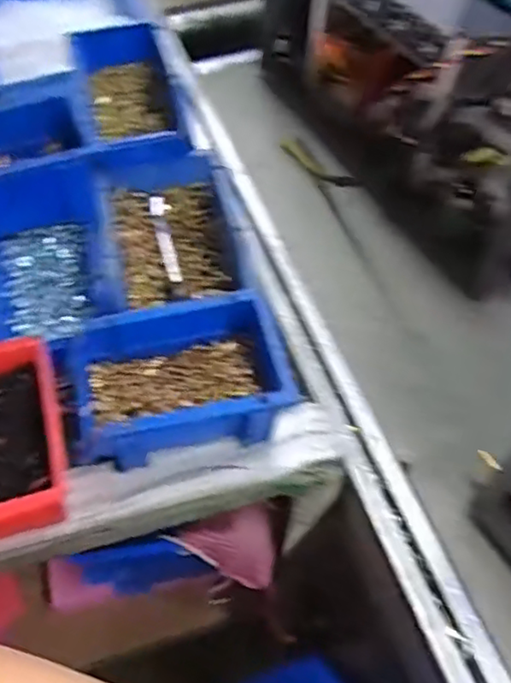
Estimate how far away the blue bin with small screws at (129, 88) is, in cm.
60.9
